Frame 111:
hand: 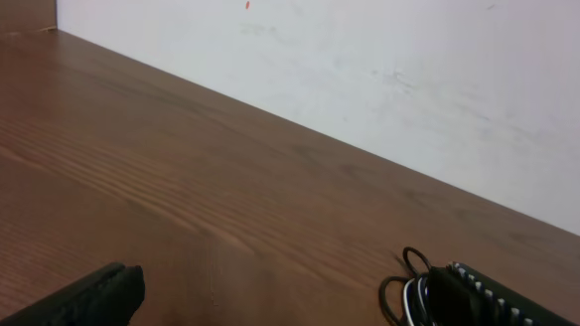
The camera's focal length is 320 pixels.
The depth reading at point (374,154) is 62.8 centimetres.
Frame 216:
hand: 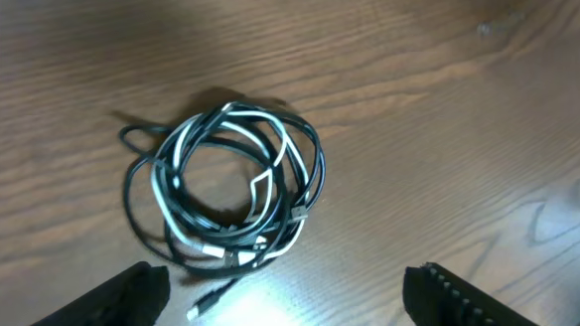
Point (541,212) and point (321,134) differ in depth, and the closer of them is point (321,134).
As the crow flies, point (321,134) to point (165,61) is 15.0 centimetres.
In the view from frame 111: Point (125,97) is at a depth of 48.8 centimetres.
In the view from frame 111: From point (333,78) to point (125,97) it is 34.2 centimetres.
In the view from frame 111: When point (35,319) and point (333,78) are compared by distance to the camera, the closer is point (35,319).
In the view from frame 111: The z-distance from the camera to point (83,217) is 28.9 centimetres.
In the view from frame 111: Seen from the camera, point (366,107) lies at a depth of 58.9 centimetres.
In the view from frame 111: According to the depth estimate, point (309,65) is 57.1 centimetres from the camera.
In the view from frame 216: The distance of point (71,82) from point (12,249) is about 12.7 centimetres.
